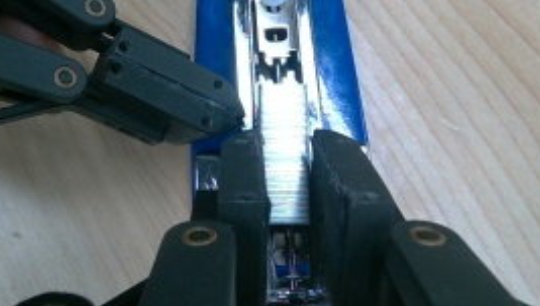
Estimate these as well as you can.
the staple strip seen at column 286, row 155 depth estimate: 9.7 centimeters
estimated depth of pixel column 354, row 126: 13.9 centimeters
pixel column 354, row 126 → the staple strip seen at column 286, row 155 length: 4.9 centimeters
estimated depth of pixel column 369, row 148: 15.1 centimeters
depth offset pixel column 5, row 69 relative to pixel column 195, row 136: -3.1 centimeters
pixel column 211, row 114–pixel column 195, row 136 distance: 0.9 centimeters
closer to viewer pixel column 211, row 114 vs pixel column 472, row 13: pixel column 211, row 114
